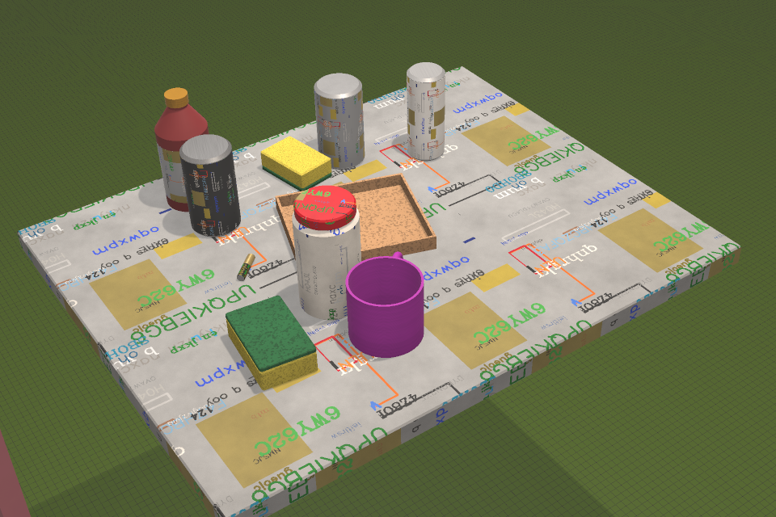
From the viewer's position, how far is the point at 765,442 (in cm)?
217.9

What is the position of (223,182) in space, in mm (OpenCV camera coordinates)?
(-208, -97, 1407)

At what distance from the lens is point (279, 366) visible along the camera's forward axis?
4.017 ft

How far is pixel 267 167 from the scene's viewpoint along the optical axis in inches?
61.61

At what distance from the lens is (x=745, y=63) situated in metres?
3.35

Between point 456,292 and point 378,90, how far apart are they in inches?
78.00

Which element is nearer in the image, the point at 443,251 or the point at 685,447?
the point at 443,251

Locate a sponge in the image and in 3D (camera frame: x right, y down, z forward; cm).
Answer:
[296, 164], at (-12.6, -13.0, 153.0)

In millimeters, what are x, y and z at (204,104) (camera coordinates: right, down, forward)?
(-534, -447, 3225)

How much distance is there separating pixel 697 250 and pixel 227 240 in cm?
60.5

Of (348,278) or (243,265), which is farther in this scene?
(243,265)

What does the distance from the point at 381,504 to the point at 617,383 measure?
1.903ft

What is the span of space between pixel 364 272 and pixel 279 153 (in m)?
0.33

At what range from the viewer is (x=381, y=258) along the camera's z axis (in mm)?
1292

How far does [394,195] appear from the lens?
1516 mm

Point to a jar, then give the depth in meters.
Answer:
(325,249), 1.250 meters

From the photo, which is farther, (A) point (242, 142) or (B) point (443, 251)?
(A) point (242, 142)

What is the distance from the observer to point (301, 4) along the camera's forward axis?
371.9 centimetres

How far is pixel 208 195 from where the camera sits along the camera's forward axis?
141.0cm
